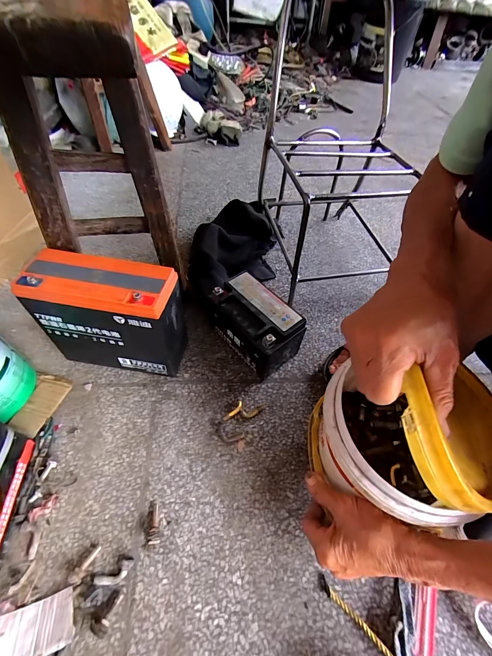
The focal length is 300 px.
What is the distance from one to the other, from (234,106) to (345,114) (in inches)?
21.89

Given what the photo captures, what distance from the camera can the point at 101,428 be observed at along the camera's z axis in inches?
16.89

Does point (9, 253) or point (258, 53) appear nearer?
point (9, 253)

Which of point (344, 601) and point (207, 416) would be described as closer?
point (344, 601)

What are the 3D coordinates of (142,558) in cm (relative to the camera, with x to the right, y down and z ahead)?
(-11.6, 26.1, 34.4)

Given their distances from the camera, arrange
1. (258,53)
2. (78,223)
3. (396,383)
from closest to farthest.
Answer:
(396,383) → (78,223) → (258,53)

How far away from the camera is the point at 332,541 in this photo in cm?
29.1

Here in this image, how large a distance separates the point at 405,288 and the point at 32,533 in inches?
18.63

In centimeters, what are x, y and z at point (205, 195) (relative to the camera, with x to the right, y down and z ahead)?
(-11.1, -37.4, 83.1)

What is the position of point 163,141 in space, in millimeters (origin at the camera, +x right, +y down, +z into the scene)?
(-267, -610, 965)

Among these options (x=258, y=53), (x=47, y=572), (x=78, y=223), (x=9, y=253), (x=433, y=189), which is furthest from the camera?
(x=258, y=53)

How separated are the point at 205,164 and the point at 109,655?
105.4cm

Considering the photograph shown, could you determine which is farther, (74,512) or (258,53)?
(258,53)

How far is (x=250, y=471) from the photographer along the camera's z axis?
0.403 metres

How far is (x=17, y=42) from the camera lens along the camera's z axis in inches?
6.87

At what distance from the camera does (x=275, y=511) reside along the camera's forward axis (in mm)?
378

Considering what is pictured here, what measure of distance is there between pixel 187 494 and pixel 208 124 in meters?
1.135

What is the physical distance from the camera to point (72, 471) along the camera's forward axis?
1.297 feet

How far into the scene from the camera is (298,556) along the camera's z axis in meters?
0.351

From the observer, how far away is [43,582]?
1.084 ft

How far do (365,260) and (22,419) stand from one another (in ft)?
2.338

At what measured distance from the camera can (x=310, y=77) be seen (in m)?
1.490

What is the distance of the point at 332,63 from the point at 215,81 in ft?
3.714
